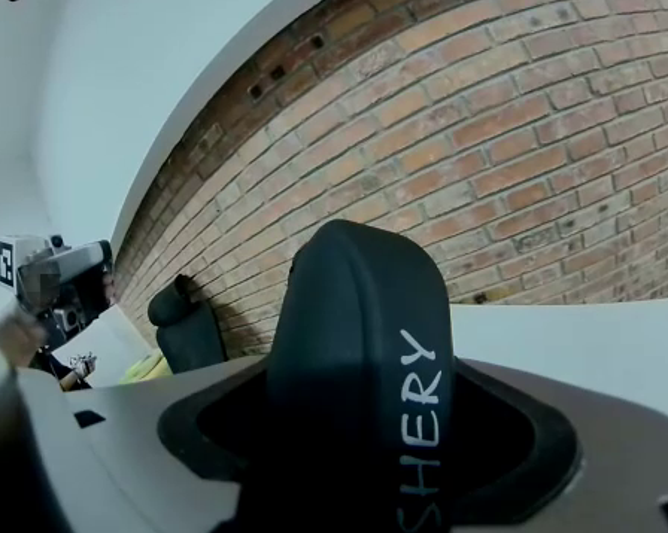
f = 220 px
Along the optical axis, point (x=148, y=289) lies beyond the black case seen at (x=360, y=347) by 114.0 centimeters.
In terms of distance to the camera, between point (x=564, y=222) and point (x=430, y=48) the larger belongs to point (x=564, y=222).
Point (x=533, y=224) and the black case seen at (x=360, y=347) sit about 57.6 centimeters from each other.
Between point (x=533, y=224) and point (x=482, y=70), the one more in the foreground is point (x=482, y=70).
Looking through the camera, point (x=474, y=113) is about 35.2 centimeters away.
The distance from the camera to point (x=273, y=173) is 57.6 centimeters.
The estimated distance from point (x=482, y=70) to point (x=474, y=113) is 9.5 centimeters.
